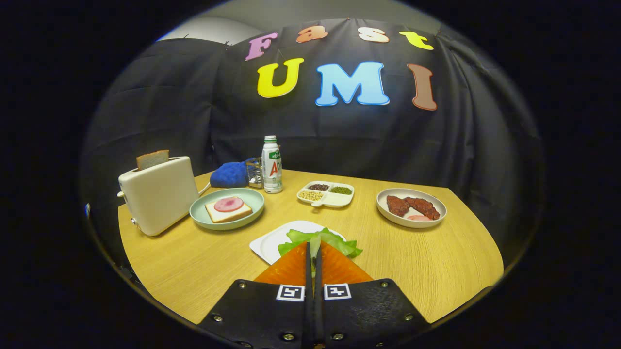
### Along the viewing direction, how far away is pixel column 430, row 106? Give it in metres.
0.479 m

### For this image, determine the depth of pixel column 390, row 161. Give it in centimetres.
64.0 cm

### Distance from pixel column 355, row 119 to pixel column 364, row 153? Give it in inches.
7.1 in

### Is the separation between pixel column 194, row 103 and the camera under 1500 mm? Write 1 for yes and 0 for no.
1

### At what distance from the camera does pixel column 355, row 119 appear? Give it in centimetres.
64.4 cm

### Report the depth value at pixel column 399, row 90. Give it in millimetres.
524 mm

